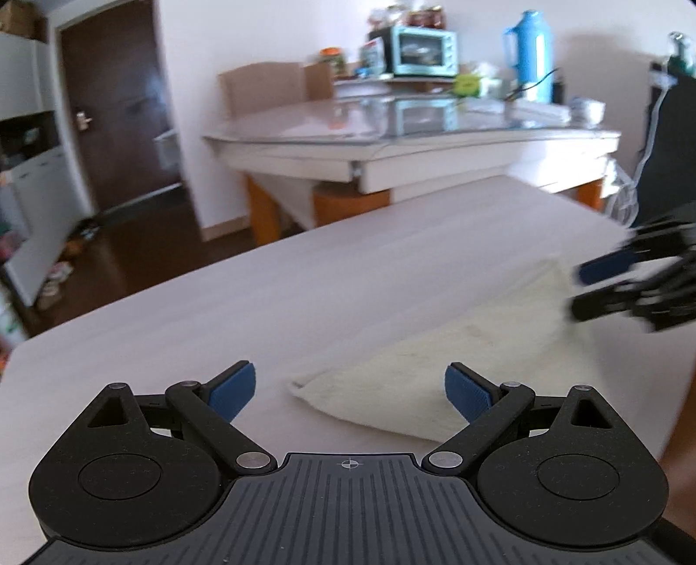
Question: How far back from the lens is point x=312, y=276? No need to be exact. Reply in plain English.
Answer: Close to 12 inches.

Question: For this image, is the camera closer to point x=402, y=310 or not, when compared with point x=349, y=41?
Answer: Yep

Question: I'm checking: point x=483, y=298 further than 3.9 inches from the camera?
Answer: Yep

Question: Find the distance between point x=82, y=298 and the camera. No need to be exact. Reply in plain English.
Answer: I'd say 57 inches.

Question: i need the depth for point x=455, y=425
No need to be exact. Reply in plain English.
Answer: Roughly 6 inches from the viewpoint.

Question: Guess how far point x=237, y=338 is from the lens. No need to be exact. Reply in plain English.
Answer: I'd estimate 9 inches.

